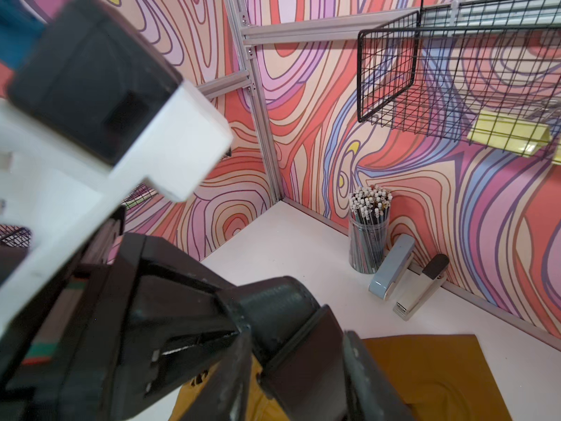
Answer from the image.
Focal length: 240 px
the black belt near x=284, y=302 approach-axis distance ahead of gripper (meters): 0.023
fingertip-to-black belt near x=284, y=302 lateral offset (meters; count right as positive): -0.008
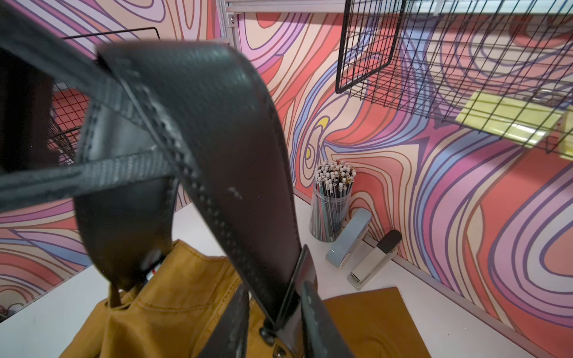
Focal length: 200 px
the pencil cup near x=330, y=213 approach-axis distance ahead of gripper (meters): 0.316
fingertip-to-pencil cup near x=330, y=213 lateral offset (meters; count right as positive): 0.119
